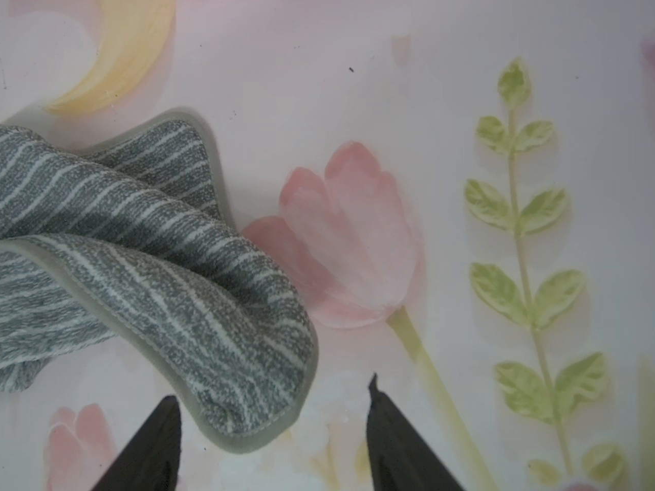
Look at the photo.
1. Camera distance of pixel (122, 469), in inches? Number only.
2.6
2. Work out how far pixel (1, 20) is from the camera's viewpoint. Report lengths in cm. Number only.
23.6
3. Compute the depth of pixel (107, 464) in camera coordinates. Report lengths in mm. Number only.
206
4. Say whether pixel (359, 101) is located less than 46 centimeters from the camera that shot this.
Yes
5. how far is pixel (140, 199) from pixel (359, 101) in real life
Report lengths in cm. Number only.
14.9
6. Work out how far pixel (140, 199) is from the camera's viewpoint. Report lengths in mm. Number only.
186
